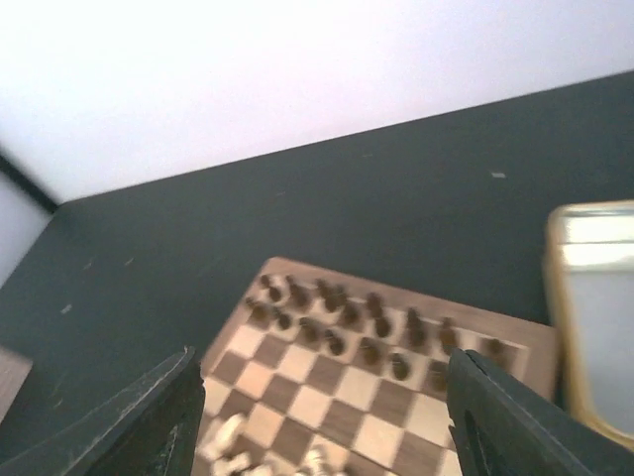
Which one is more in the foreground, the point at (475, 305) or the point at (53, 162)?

the point at (475, 305)

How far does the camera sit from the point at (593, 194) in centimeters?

38.4 centimetres

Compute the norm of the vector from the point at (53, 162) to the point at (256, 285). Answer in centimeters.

59.0 centimetres

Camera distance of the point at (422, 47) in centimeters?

52.0 centimetres

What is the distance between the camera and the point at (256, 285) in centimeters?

42.5 centimetres

